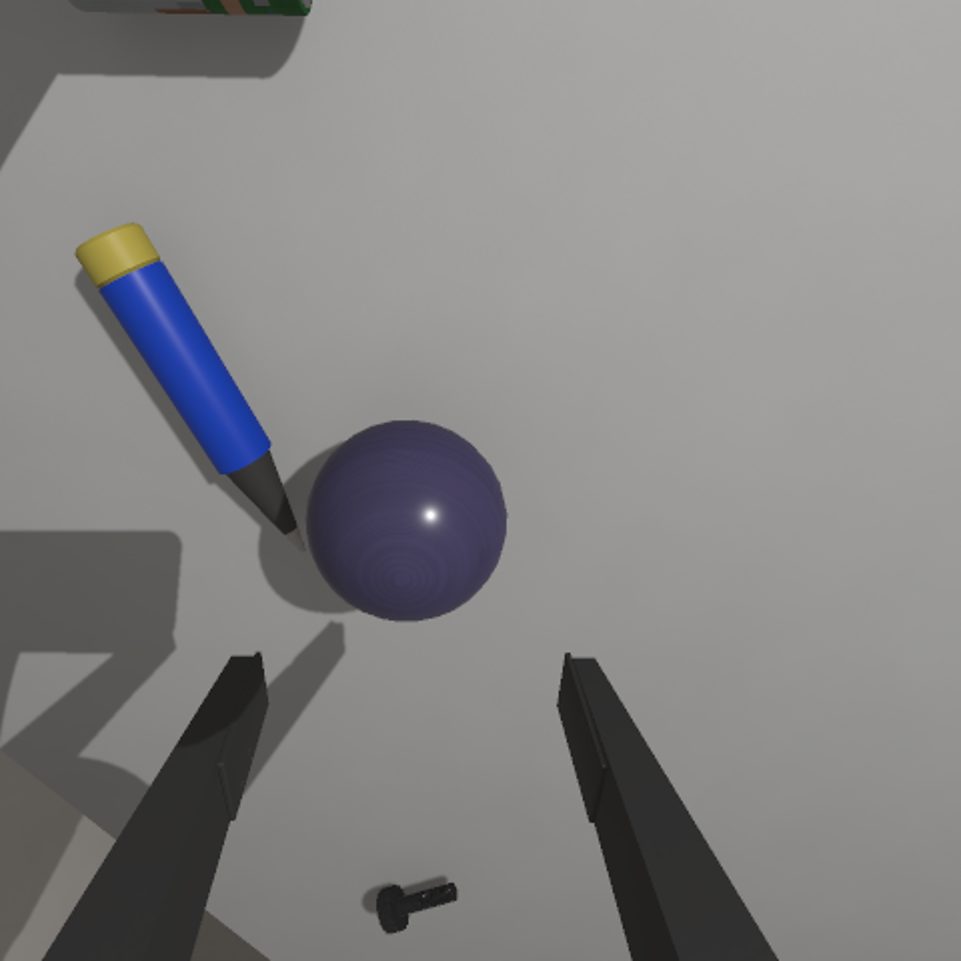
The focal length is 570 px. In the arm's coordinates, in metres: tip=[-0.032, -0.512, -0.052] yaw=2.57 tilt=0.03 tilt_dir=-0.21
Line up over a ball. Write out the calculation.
Ball: pixel (405, 521)
Spot straight below the gripper: (418, 562)
Error right in the picture ≈ -0.004 m
Error up in the picture ≈ 0.009 m
Picture right, in the arm's axes = (cos(yaw), sin(yaw)) = (cos(2.57), sin(2.57)) = (-0.841, 0.541)
Picture up, in the arm's axes = (-sin(yaw), cos(yaw)) = (-0.541, -0.841)
Move = error right × picture right + error up × picture up = -0.004 × (-0.841, 0.541) + 0.009 × (-0.541, -0.841) = (-0.002, -0.010) m
Goal = tip + move = (-0.032, -0.512) + (-0.002, -0.010) = (-0.034, -0.522) m
Length of the move = √((-0.002)² + (-0.010)²) = 0.010 m
Lined up before the move (within 0.02 m)? 0.010 < 0.02, so yes
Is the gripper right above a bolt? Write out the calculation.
Bolt: pixel (405, 903)
Spot straight below the gripper: (418, 562)
Error right in the picture ≈ -0.005 m
Error up in the picture ≈ -0.238 m
Picture right, in the arm's axes = (cos(yaw), sin(yaw)) = (cos(2.57), sin(2.57)) = (-0.841, 0.541)
Picture up, in the arm's axes = (-sin(yaw), cos(yaw)) = (-0.541, -0.841)
Move = error right × picture right + error up × picture up = -0.005 × (-0.841, 0.541) + (-0.238) × (-0.541, -0.841) = (0.133, 0.197) m
Goal = tip + move = (-0.032, -0.512) + (0.133, 0.197) = (0.101, -0.315) m
Length of the move = √(0.133² + 0.197²) = 0.238 m
Lined up (within 0.02 m)? 0.238 ≥ 0.02, so no
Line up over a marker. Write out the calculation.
Marker: pixel (187, 365)
Spot straight below the gripper: (418, 562)
Error right in the picture ≈ -0.065 m
Error up in the picture ≈ 0.036 m
Picture right, in the arm's axes = (cos(yaw), sin(yaw)) = (cos(2.57), sin(2.57)) = (-0.841, 0.541)
Picture up, in the arm's axes = (-sin(yaw), cos(yaw)) = (-0.541, -0.841)
Move = error right × picture right + error up × picture up = -0.065 × (-0.841, 0.541) + 0.036 × (-0.541, -0.841) = (0.035, -0.065) m
Goal = tip + move = (-0.032, -0.512) + (0.035, -0.065) = (0.003, -0.577) m
Length of the move = √(0.035² + (-0.065)²) = 0.074 m
Lined up before the move (within 0.02 m)? 0.074 ≥ 0.02, so no
